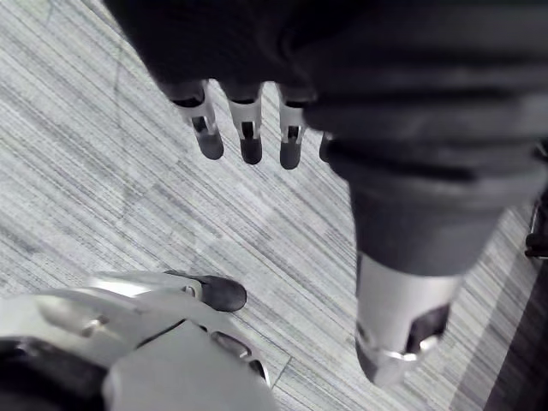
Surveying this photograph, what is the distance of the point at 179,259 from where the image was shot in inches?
20.03

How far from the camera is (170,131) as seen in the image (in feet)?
1.709

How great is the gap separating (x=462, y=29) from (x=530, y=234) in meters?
1.160

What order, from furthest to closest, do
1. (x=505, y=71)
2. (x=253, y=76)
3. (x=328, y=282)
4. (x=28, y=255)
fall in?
1. (x=328, y=282)
2. (x=28, y=255)
3. (x=253, y=76)
4. (x=505, y=71)

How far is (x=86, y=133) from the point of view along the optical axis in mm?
477

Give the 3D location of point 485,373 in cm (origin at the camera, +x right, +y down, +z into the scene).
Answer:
(58.9, 46.4, 74.1)

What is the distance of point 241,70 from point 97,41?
0.618 metres

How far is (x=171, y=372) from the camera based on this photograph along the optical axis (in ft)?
0.422

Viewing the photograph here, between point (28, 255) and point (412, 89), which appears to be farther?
point (28, 255)

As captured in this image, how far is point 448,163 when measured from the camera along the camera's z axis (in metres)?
0.037

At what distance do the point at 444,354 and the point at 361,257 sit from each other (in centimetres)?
83.9

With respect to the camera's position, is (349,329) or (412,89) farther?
(349,329)

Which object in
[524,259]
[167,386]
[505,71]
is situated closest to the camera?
[505,71]

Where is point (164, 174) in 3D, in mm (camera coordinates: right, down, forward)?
(-229, -76, 512)

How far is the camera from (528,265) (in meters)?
0.841

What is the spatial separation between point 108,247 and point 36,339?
422mm

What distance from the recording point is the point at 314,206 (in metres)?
0.602

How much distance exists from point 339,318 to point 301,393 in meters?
0.177

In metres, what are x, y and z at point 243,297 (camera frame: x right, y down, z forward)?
(-0.075, 0.171, 0.522)

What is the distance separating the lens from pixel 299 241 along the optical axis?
584mm

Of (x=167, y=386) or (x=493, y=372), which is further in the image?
(x=493, y=372)

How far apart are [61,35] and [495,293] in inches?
48.62

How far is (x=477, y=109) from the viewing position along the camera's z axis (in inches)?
1.25
